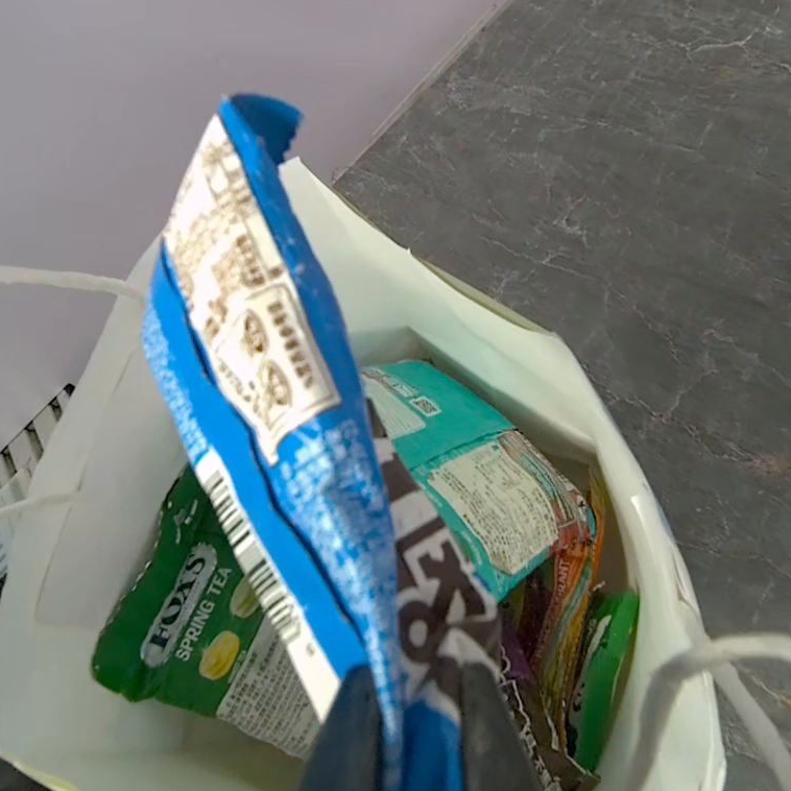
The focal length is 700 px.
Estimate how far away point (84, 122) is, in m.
0.517
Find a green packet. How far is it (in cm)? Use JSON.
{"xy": [191, 650], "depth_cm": 25.8}
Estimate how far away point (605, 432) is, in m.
0.202
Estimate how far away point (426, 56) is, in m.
0.670
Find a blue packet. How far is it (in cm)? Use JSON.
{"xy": [365, 584], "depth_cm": 8.9}
